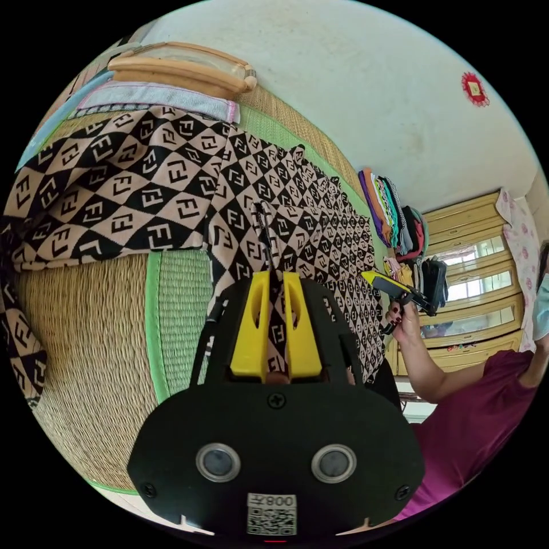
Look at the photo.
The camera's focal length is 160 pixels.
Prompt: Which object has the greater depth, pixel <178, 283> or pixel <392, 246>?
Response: Pixel <392, 246>.

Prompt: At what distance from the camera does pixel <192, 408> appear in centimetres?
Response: 4.2 centimeters.

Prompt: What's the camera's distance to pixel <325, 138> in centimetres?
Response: 61.8 centimeters.

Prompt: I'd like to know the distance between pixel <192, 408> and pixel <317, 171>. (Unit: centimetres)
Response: 54.0 centimeters.

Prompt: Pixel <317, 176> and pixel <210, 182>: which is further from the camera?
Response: Pixel <317, 176>.

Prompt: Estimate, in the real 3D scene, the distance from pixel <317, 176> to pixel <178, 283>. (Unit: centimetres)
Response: 43.7 centimeters.

